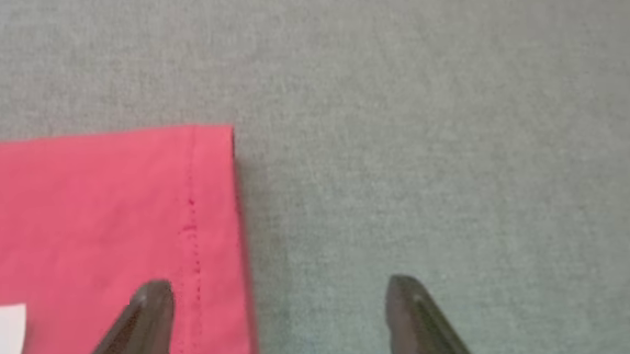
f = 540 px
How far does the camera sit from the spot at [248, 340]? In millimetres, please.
131 millimetres
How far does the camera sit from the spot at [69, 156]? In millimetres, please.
165 millimetres
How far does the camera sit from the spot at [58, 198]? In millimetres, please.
154 millimetres
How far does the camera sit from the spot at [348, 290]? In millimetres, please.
161 millimetres
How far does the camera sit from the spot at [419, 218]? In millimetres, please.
179 millimetres
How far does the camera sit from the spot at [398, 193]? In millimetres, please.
184 millimetres
